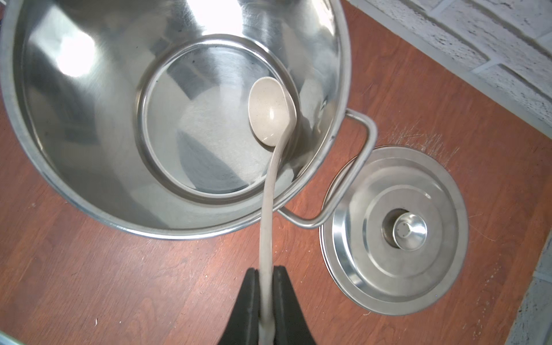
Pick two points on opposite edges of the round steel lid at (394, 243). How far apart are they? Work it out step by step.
Real span ≈ 26.4 cm
Edge pixels: (354, 301), (445, 170)
Span in pixels = sqrt((445 - 354)^2 + (301 - 170)^2) = 160 px
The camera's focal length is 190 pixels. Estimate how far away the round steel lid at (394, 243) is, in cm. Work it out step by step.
Depth = focal length * real span / span in pixels = 190 * 26.4 / 160 = 31.4 cm
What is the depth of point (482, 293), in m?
0.345
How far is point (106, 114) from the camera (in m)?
0.234
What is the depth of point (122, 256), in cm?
29.6
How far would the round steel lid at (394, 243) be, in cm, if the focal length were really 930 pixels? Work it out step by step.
Depth = focal length * real span / span in pixels = 930 * 26.4 / 160 = 153.4 cm
